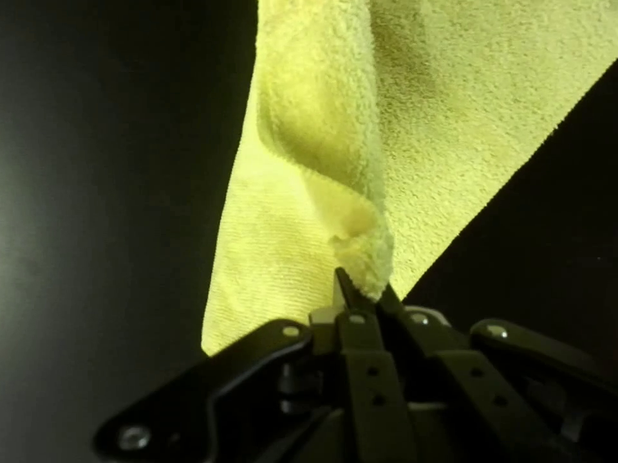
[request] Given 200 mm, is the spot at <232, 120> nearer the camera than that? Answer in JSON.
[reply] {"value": false}
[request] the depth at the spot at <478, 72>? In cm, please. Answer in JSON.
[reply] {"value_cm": 28.7}
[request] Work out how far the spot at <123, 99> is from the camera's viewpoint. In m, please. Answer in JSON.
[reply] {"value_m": 0.245}
